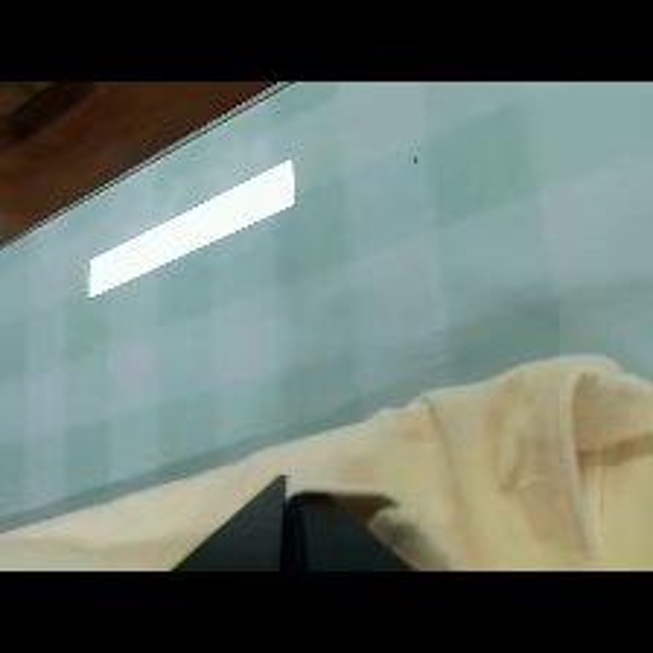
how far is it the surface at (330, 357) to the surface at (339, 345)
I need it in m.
Somewhere around 0.006 m.
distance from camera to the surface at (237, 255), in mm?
Roughly 322 mm from the viewpoint.
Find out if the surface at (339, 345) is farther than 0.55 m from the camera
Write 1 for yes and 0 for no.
0
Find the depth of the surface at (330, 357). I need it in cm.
The depth is 28.0 cm.
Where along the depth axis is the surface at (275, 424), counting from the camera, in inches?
The surface at (275, 424) sits about 11.6 in away.
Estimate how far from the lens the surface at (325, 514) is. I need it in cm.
16.2 cm from the camera.
